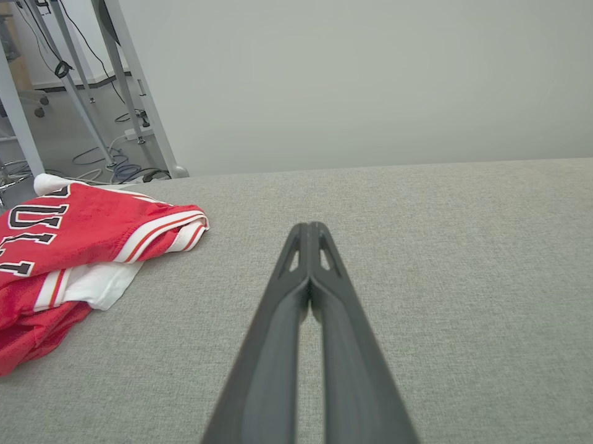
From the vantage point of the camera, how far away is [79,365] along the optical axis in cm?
24.3

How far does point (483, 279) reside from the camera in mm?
266

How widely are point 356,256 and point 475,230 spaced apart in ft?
0.43

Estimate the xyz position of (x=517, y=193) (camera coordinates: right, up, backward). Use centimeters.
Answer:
(27.2, 3.6, -36.4)

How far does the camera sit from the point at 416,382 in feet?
0.69

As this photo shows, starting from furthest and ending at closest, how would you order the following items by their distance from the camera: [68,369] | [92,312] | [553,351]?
1. [92,312]
2. [68,369]
3. [553,351]

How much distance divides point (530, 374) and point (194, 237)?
311 mm

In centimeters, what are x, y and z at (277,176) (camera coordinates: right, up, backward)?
(-3.0, 7.1, -46.4)

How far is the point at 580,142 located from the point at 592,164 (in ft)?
0.86

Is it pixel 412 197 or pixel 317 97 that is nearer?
pixel 412 197

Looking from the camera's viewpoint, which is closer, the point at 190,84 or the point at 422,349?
the point at 422,349

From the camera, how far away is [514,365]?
0.21m

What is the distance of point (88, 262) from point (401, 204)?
334mm

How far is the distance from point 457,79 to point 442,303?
1.625ft

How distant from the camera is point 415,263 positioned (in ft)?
0.94

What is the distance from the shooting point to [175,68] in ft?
1.99

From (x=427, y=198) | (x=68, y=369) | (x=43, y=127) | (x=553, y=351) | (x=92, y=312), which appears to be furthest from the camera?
(x=43, y=127)

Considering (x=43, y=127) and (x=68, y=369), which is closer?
(x=68, y=369)

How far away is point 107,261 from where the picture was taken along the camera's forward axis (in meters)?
0.29

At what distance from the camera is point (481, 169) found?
42.8 centimetres

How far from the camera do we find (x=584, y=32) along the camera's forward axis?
0.48m

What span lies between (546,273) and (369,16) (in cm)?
48.6

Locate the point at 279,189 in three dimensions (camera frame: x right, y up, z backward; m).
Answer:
(-0.024, 0.047, -0.421)
